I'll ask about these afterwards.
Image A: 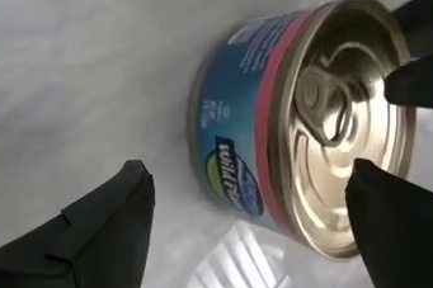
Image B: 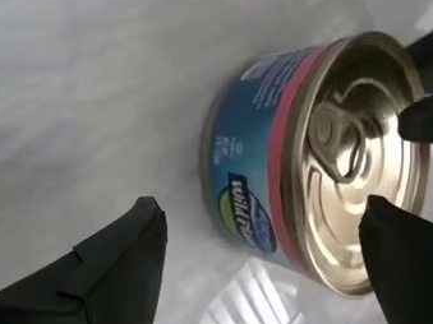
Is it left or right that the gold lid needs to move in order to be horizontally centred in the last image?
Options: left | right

left

